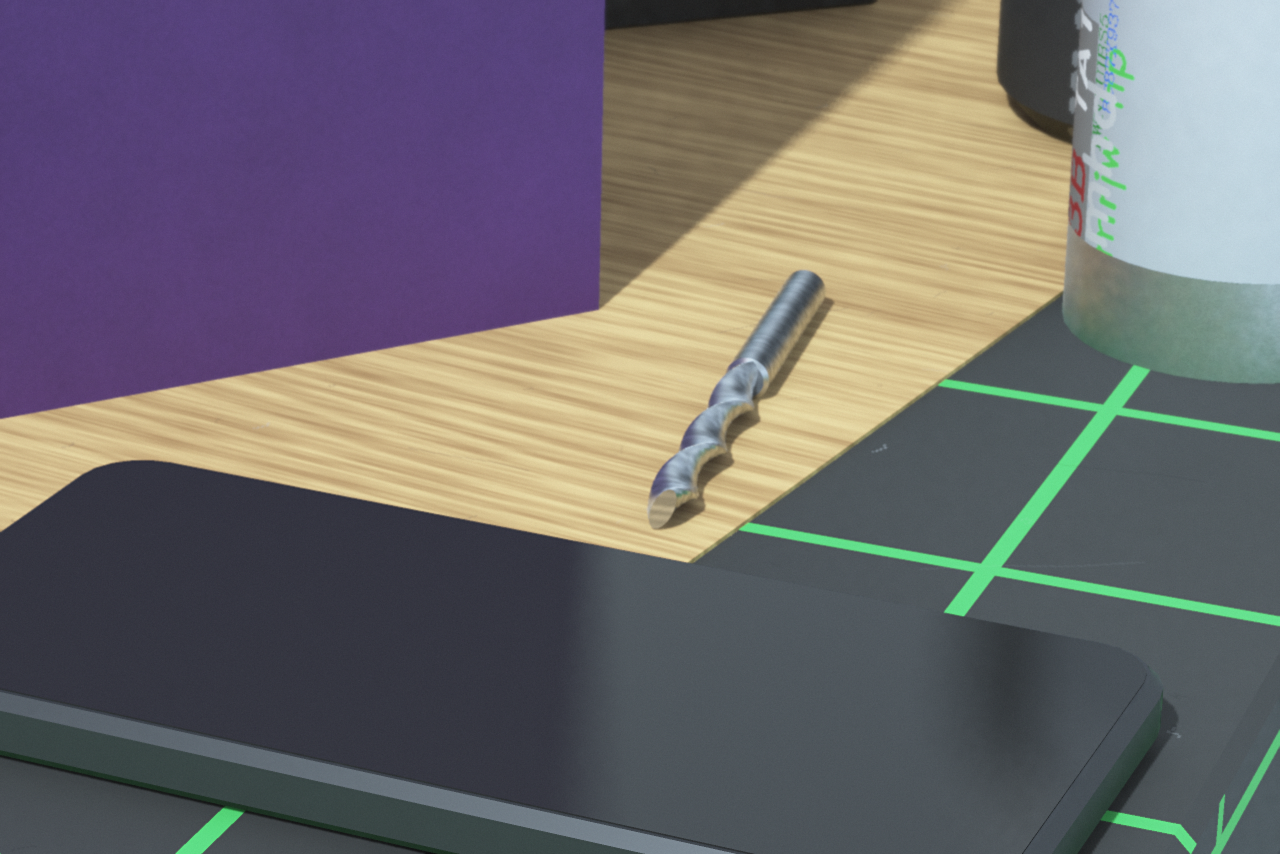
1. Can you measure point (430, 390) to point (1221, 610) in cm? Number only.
12.0
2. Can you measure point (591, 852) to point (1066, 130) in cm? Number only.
26.1
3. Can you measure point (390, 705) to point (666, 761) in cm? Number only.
3.3
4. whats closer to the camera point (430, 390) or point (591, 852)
point (591, 852)
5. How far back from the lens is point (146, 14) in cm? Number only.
54.6
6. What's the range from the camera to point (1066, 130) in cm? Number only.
66.8
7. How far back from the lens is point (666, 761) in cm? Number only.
45.0
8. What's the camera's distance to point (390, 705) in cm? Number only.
46.1
